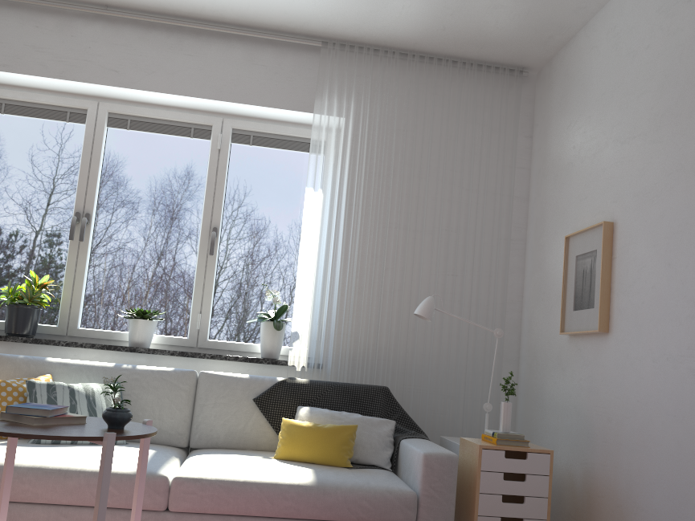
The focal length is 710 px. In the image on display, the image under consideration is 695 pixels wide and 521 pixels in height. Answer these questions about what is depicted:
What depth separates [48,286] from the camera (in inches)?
169

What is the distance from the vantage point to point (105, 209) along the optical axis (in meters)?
4.40

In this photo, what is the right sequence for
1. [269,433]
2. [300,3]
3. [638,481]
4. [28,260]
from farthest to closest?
1. [28,260]
2. [300,3]
3. [269,433]
4. [638,481]

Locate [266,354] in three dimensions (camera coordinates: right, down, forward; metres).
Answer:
(-0.48, 0.56, 4.22)

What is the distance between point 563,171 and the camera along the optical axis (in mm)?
4005

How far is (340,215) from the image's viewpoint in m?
4.23

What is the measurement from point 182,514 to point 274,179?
2.28 m

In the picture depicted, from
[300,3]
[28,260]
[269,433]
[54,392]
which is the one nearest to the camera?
[54,392]

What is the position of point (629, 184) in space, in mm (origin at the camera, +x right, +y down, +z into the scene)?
(1287, -348, 3243)

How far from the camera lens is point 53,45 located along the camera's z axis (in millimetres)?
4238

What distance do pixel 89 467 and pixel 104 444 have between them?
98 cm

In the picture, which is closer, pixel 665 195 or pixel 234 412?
pixel 665 195

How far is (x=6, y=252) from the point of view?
14.1 ft

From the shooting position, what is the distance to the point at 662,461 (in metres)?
2.73

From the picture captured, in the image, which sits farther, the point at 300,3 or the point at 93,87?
the point at 93,87

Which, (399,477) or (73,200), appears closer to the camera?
(399,477)

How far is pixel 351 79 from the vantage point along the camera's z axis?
14.3 feet

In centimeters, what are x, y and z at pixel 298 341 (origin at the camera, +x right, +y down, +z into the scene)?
(-28, 47, 413)

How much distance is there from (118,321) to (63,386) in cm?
95

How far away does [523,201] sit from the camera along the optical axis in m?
4.49

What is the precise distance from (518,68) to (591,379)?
210 cm

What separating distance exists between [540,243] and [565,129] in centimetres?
67

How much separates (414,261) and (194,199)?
56.2 inches
